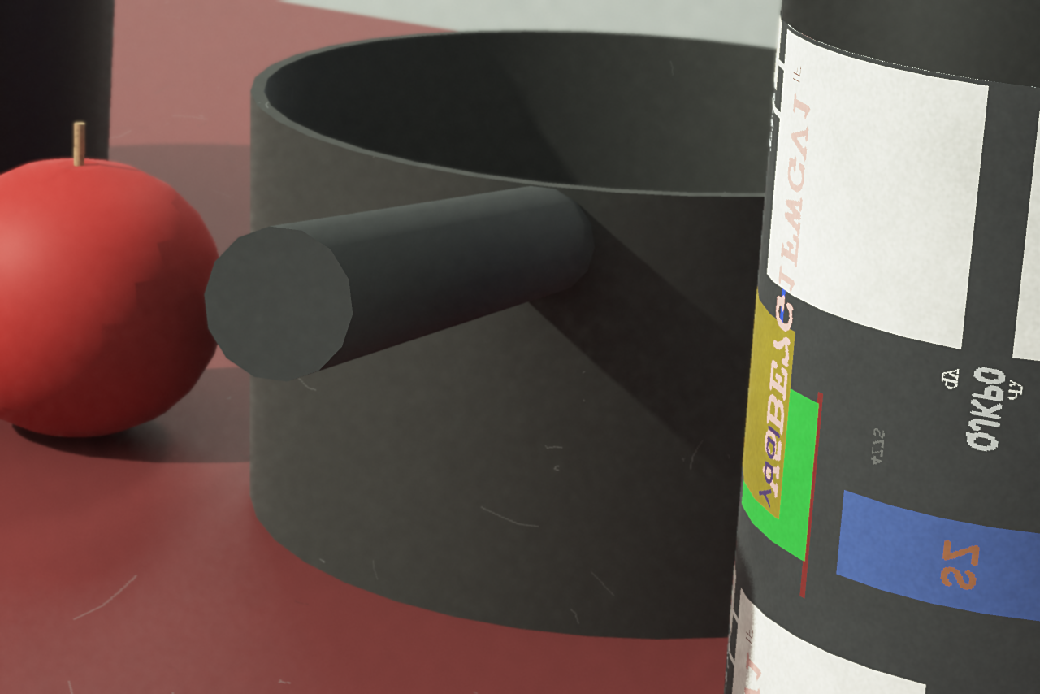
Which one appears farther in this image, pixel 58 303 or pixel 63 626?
pixel 58 303

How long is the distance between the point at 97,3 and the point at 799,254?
1.352 feet

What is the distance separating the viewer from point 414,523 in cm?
59.5

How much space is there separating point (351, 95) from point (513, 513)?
14.7 cm

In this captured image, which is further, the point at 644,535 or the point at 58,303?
the point at 58,303

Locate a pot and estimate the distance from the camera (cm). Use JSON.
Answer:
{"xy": [534, 405], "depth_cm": 57.6}

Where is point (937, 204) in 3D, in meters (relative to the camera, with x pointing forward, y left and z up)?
(0.387, -0.056, 0.019)

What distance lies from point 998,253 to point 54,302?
32.0cm

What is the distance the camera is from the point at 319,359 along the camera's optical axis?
0.402m

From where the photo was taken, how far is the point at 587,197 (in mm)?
561

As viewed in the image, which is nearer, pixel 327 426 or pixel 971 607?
pixel 971 607

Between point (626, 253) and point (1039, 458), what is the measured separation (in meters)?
0.184

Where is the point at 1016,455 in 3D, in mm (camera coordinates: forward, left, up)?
(391, -68, -15)

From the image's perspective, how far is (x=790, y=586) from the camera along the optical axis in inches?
16.48

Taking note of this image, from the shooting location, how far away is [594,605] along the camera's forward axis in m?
0.588

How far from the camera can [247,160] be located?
3.193 feet

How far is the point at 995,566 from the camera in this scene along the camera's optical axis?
396 millimetres

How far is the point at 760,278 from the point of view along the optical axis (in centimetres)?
42.8
